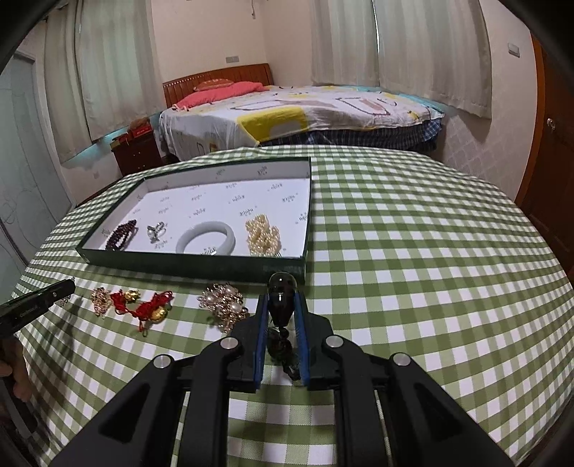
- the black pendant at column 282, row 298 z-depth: 116 millimetres
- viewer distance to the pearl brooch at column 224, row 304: 165 millimetres
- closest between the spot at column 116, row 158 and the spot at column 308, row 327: the spot at column 308, row 327
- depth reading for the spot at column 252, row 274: 187 millimetres
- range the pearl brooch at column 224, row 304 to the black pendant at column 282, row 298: 69 millimetres
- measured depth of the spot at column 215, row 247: 236 millimetres
